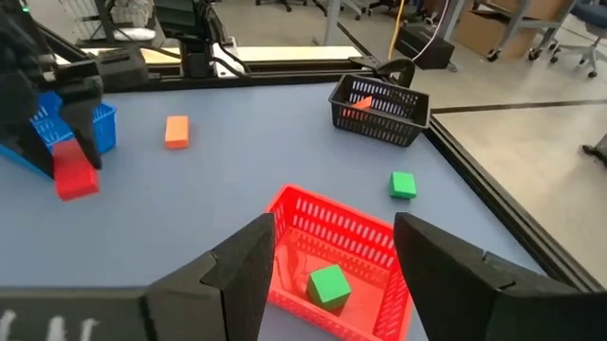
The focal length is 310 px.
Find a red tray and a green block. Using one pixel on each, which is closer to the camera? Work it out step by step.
Red tray: pixel (327, 235), depth ≈ 33.6 cm
Green block: pixel (329, 290), depth ≈ 27.2 cm
Depths: 27.2 < 33.6
Closer: green block
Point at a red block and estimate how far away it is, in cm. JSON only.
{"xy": [77, 183], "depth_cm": 27.2}
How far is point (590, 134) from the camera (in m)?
2.20
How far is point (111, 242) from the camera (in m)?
0.32
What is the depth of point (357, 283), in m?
0.31
